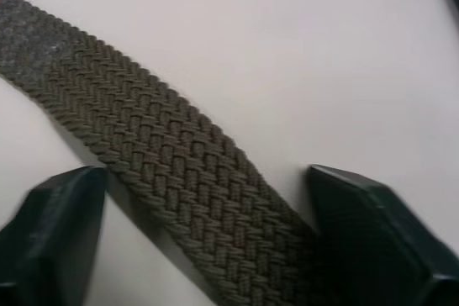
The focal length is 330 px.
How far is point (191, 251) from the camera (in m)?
0.079
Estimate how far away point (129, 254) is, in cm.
9.3
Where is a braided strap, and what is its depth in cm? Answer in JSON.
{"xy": [251, 245], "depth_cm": 7.9}
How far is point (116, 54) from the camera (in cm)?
10.1
